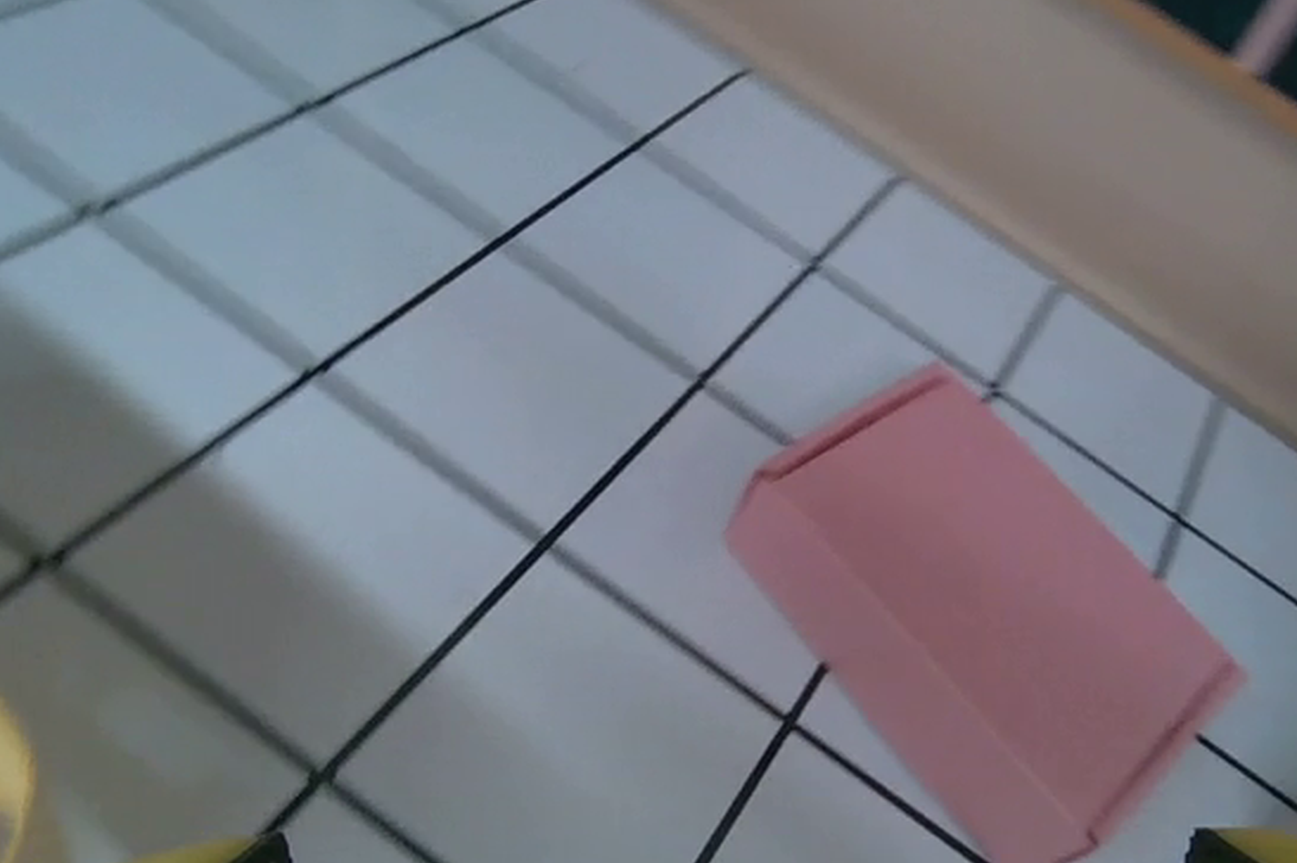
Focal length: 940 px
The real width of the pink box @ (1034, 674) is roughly 15.1 centimeters.
